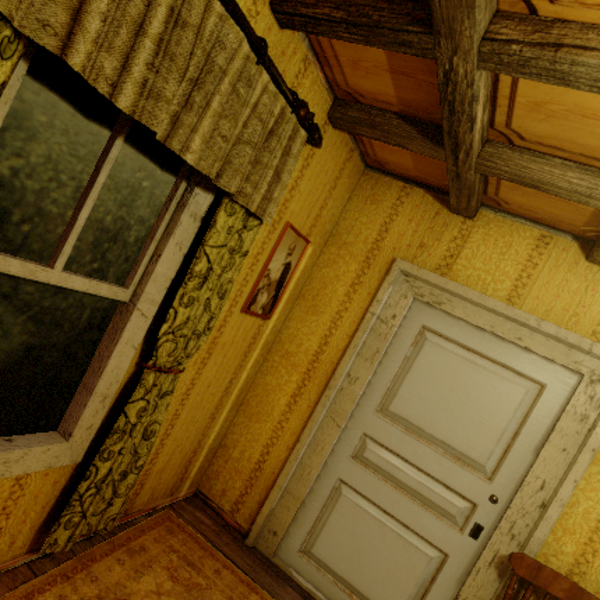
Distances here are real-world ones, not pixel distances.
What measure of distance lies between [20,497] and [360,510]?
2151 millimetres

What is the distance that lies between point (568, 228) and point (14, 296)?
9.89ft

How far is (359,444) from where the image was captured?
322cm

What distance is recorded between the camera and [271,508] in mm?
3224

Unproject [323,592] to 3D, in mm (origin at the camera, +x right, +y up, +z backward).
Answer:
(149, -2041, -3105)

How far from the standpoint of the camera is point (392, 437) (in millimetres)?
3130

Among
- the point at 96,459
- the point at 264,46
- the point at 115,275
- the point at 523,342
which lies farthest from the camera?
the point at 523,342

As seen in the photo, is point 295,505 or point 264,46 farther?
point 295,505

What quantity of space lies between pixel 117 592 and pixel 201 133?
2.28 meters

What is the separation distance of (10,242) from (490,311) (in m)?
2.72

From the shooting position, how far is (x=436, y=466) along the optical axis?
9.88ft

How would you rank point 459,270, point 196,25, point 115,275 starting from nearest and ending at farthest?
point 196,25, point 115,275, point 459,270

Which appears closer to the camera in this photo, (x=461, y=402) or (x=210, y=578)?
(x=210, y=578)

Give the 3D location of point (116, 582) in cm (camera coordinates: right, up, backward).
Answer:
(-98, -150, -226)

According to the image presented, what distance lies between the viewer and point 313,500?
323 centimetres

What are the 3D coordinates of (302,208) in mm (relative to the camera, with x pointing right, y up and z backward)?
(1, 588, -2910)

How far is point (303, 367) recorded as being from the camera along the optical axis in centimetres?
337

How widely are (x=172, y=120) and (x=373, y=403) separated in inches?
93.5

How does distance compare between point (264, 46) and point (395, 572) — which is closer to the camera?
point (264, 46)

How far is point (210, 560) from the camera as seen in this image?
111 inches

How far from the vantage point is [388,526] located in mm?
3042

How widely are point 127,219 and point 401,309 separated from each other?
2.02 m

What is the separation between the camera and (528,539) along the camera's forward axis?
107 inches
